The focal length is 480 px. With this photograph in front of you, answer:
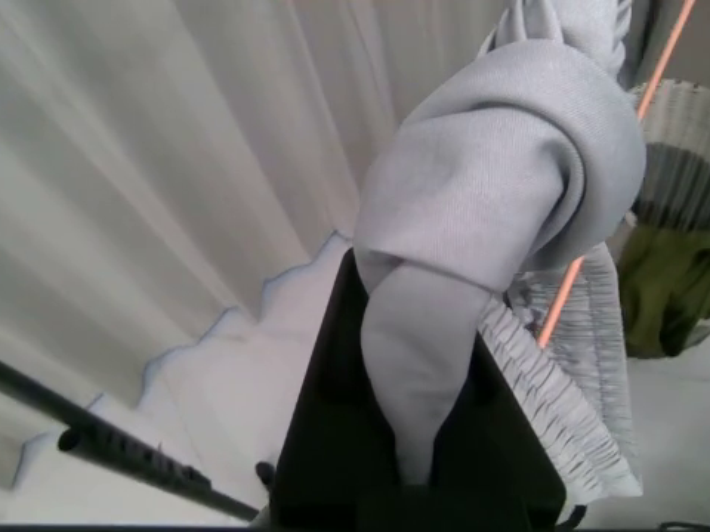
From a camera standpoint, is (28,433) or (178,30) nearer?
(178,30)

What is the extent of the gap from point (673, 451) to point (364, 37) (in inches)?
44.02

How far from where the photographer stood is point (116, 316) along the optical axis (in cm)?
125.6

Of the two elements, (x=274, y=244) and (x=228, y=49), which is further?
(x=274, y=244)

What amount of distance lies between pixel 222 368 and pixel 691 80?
162.6 centimetres

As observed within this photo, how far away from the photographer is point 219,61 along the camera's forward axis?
987 mm

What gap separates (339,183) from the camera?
133.2 centimetres

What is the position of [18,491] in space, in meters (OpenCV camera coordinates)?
(-0.896, 0.602, 1.247)

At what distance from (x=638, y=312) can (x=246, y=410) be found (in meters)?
0.929

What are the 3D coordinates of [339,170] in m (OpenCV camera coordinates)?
(-0.041, -0.255, 1.292)

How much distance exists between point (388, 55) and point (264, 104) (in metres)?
0.335

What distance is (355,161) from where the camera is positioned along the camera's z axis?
1.307m

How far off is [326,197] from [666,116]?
0.842 m

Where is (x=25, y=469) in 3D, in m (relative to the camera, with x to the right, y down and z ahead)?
(-0.903, 0.559, 1.285)

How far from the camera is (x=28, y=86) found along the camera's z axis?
830mm

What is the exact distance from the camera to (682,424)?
1018 mm

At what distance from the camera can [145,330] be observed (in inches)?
52.33

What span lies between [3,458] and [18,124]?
3.058ft

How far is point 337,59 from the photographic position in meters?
1.129

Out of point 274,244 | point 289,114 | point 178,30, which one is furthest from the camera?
point 274,244

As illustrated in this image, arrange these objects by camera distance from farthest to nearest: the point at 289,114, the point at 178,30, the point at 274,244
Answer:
the point at 274,244, the point at 289,114, the point at 178,30

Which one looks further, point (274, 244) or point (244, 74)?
point (274, 244)

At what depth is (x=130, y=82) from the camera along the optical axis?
927mm
